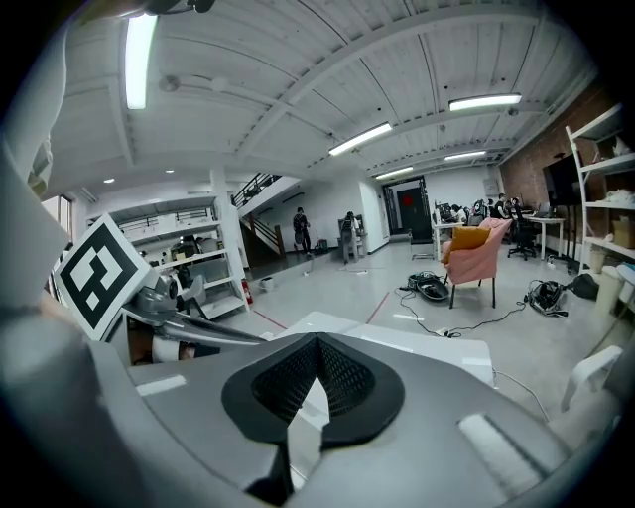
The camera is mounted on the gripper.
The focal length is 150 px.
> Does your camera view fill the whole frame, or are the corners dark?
The corners are dark, as the wide-angle view fades to black around the edges.
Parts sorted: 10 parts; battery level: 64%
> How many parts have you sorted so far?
10 parts
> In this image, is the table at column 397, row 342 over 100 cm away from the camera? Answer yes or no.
no
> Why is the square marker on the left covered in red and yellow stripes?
It isn't striped; the square marker on the left has a black and white blocky pattern.
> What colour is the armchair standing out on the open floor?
The armchair is pink.
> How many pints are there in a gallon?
There are eight pints in a gallon.
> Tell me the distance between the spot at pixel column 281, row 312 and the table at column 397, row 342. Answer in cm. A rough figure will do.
172 cm
